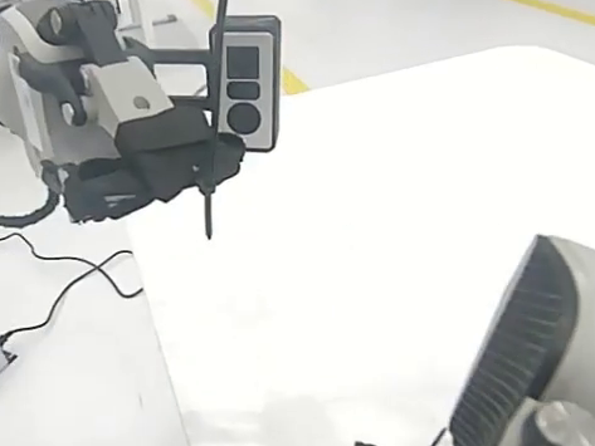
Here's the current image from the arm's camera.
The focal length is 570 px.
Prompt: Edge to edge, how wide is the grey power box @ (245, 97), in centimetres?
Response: 3.4 cm wide.

